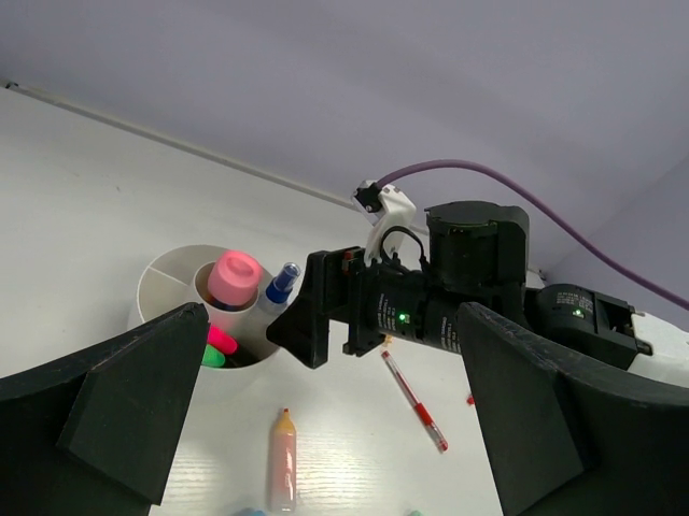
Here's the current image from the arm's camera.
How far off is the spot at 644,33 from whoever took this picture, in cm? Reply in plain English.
About 67.6 cm.
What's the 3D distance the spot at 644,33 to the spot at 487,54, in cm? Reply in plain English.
I get 25.9 cm.
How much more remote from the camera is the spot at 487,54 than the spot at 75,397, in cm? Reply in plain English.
59.1 cm, approximately.
